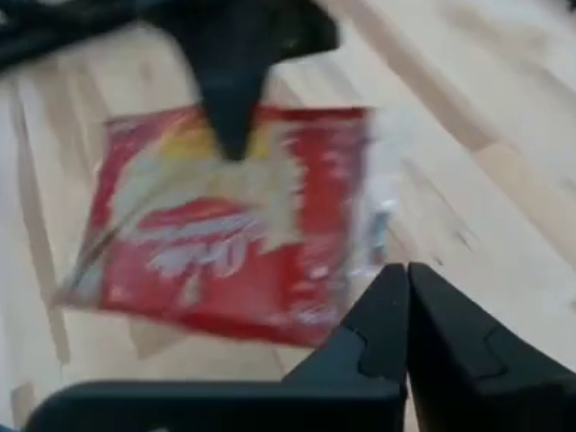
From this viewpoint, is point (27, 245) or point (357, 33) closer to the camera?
point (27, 245)

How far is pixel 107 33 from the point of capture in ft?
2.091

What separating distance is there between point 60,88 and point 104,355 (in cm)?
35.2

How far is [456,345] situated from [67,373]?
369 millimetres

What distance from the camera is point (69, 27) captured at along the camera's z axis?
0.629 metres

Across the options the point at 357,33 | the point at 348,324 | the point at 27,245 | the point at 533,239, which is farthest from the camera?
the point at 357,33

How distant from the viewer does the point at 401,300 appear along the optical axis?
8.2cm

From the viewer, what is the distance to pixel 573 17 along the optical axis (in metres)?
0.483

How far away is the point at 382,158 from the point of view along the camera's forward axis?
1.414 ft

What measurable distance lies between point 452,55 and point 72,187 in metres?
0.403

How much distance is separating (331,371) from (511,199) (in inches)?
14.25

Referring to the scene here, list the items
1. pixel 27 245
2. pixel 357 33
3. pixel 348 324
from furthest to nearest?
pixel 357 33
pixel 27 245
pixel 348 324

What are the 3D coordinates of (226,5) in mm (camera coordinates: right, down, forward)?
(-28, -97, 225)

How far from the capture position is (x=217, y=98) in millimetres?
231

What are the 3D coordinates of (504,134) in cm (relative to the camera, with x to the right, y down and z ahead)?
(19.7, -7.4, 41.5)

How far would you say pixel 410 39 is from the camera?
0.518 metres

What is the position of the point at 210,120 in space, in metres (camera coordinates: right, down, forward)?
(-0.036, -0.045, 0.233)

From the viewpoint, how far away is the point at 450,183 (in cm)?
39.7

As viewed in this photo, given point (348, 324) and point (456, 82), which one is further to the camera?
point (456, 82)

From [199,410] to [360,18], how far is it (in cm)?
57.7

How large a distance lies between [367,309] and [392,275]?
0.017 metres

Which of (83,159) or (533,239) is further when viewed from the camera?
(83,159)

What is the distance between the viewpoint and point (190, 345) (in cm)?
36.5
